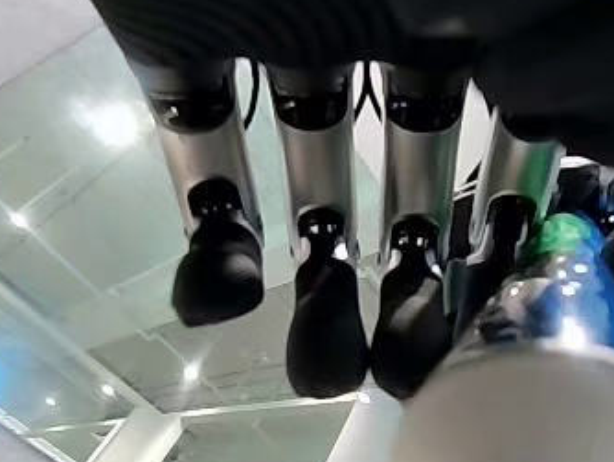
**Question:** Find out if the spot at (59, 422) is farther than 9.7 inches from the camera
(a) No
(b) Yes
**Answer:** (b)

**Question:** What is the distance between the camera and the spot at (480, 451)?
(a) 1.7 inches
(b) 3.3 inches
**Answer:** (b)

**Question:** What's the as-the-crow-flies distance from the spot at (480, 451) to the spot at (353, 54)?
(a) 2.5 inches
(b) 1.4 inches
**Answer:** (a)

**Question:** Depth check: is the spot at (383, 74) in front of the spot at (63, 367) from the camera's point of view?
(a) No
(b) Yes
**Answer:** (b)

